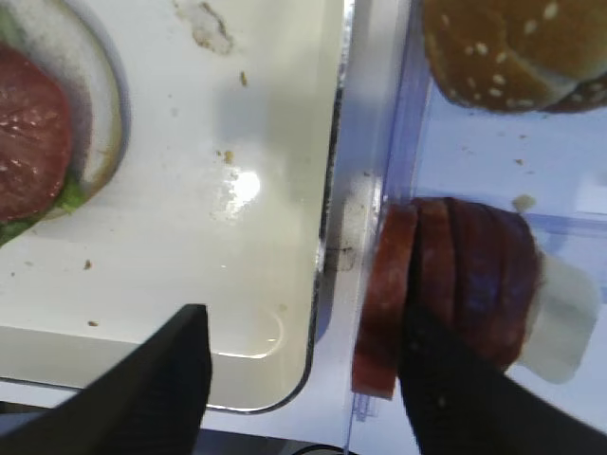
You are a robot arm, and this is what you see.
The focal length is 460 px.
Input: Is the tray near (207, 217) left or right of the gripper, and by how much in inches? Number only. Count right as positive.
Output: -1.6
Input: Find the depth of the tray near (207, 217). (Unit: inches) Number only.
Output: 7.7
